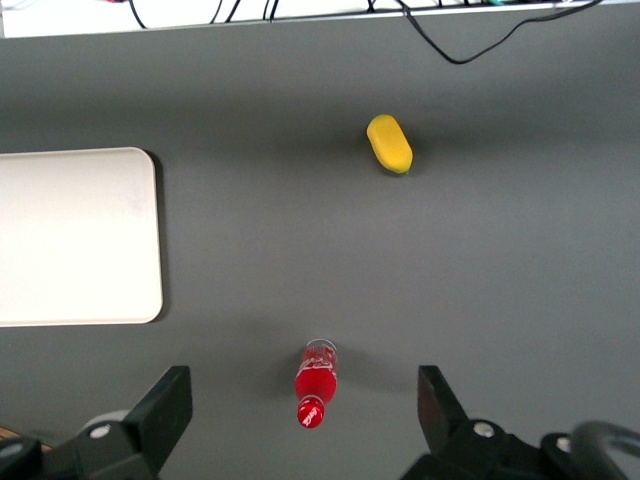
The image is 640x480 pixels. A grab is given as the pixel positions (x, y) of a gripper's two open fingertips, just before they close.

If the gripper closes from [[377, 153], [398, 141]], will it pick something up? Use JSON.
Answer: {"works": false, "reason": "too_narrow"}

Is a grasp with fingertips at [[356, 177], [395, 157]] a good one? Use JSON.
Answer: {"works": false, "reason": "finger_hits_object"}

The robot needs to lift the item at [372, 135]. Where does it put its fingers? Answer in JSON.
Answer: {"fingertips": [[368, 158], [407, 136]]}

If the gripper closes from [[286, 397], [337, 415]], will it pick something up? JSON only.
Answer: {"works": true}

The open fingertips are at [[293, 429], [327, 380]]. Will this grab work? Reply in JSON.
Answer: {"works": true}

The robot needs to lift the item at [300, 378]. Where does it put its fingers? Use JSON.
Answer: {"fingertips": [[292, 390], [332, 417]]}

